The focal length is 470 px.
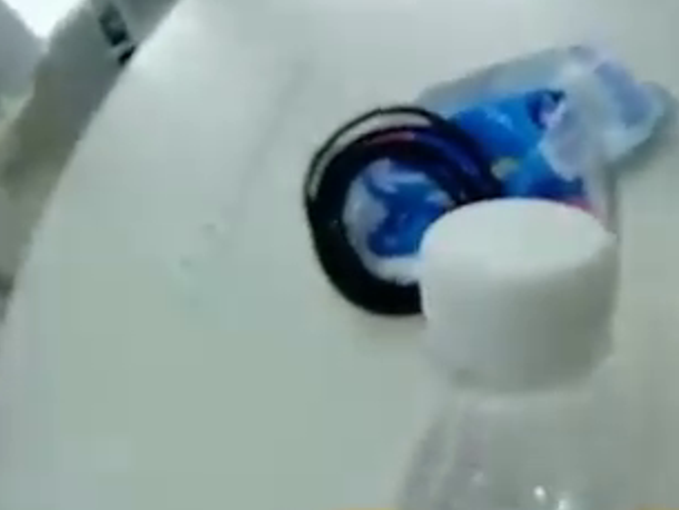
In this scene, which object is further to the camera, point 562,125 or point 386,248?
point 386,248

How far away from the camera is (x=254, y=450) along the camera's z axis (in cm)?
26.6

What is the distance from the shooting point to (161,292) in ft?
1.278

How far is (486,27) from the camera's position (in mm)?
349

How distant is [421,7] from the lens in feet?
1.347

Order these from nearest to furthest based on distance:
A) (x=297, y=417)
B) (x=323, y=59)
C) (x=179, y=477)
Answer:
(x=297, y=417) < (x=179, y=477) < (x=323, y=59)

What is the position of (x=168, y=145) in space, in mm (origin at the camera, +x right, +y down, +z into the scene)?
(-210, -129, 527)

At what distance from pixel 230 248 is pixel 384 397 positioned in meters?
0.184

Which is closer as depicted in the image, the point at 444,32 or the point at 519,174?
the point at 519,174

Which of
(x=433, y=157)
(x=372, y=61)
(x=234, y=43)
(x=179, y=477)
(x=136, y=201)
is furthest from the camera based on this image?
(x=234, y=43)

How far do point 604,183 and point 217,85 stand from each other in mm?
467

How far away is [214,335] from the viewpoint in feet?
1.076

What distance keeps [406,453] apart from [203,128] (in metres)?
0.409

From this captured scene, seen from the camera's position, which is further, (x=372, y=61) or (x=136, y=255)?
(x=136, y=255)

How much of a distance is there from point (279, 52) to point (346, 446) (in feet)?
1.390

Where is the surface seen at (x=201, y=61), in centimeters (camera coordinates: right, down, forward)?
(-21.7, -27.3, 62.4)

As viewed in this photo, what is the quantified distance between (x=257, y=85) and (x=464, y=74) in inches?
9.45

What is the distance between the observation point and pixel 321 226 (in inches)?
10.06

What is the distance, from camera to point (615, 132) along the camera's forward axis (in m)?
0.225

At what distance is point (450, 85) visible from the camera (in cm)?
30.3

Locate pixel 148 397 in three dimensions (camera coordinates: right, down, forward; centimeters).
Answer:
(-15.9, 10.1, 34.3)

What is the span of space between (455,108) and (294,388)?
19.7cm

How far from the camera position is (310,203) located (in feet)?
0.844
